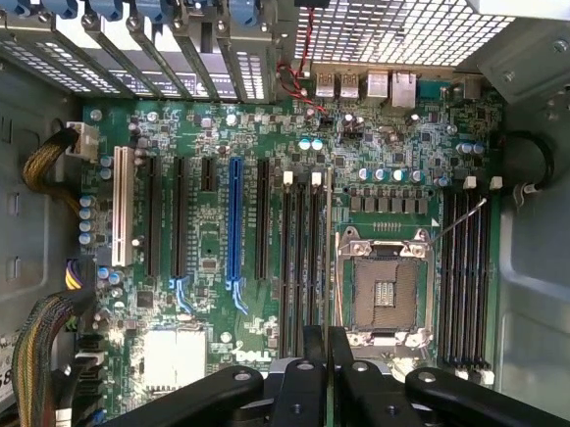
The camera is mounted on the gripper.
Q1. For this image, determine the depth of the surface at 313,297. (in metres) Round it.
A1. 0.29 metres

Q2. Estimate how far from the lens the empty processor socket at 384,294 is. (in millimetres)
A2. 296 millimetres

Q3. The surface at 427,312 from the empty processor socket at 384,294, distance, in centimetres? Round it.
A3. 4 centimetres

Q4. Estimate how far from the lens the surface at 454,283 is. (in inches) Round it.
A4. 12 inches

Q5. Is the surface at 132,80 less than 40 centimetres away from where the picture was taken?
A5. yes

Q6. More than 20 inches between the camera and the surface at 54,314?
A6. no

